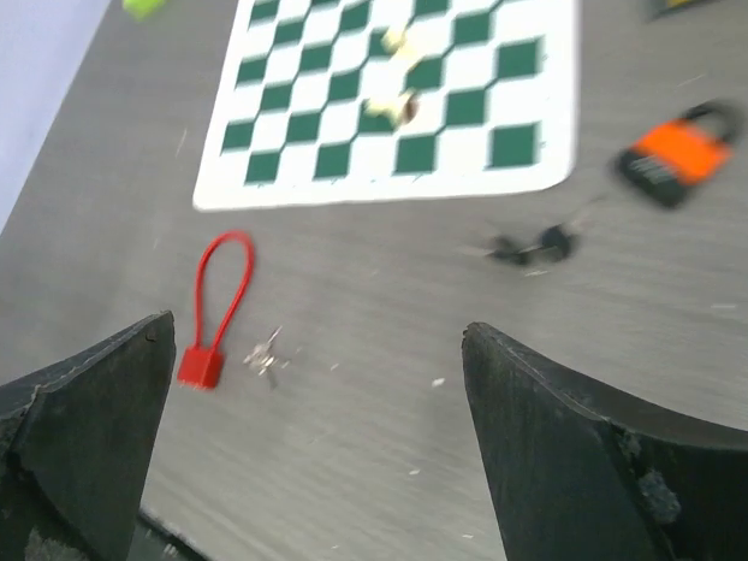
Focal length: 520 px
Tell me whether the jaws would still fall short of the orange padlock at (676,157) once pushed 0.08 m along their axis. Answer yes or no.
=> Yes.
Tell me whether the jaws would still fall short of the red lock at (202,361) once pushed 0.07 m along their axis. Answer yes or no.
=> Yes.
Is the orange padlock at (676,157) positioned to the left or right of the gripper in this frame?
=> right
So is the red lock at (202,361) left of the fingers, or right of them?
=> left
